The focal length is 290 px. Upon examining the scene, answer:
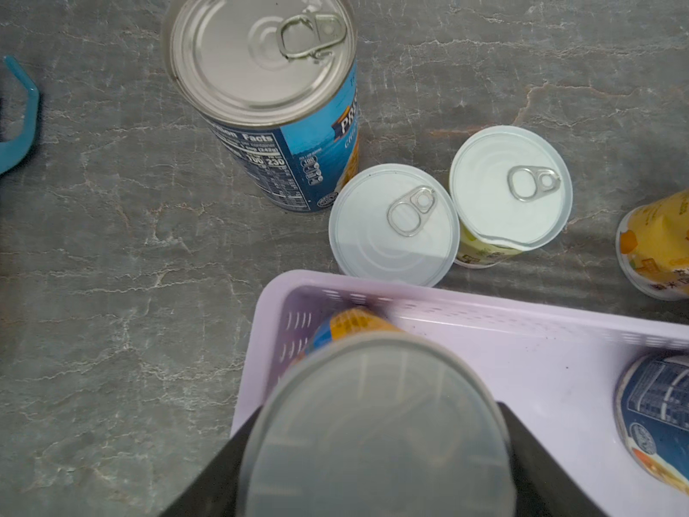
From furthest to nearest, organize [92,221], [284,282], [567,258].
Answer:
[92,221] → [567,258] → [284,282]

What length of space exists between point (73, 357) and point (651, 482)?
0.41 meters

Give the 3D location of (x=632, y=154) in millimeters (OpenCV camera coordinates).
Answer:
(251, -85, 226)

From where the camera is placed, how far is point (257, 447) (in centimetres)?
7.3

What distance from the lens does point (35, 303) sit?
23.3cm

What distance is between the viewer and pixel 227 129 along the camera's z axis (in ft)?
0.43

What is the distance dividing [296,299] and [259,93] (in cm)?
8.8

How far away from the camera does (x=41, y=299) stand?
9.17 inches

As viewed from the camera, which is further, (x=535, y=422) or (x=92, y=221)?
(x=92, y=221)

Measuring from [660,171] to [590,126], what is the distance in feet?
0.23

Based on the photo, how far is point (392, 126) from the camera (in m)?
0.24

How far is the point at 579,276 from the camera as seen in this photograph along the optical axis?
8.35 inches

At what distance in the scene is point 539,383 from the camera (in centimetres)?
19.8

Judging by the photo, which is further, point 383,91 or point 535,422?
point 383,91

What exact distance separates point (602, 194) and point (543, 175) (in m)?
0.11

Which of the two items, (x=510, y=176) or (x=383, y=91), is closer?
(x=510, y=176)

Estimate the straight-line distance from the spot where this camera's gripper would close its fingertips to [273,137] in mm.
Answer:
114

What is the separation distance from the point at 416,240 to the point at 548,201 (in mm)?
84

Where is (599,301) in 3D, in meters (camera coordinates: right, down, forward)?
(0.199, 0.031, 0.208)

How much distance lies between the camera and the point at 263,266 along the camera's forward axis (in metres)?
0.23

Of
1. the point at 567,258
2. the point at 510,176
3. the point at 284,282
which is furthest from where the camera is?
the point at 567,258

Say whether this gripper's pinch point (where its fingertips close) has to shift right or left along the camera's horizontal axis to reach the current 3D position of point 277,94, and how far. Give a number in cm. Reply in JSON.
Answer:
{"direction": "left", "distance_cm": 3.9}

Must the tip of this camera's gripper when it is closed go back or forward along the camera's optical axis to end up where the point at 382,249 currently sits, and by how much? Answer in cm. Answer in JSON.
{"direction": "forward", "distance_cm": 6.9}

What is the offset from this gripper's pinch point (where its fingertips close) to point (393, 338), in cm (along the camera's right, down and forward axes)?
(0.3, -3.0, -2.2)

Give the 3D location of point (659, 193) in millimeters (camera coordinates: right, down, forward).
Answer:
(268, -52, 220)

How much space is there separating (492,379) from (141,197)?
29.4 centimetres

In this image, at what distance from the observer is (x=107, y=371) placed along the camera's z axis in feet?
0.73
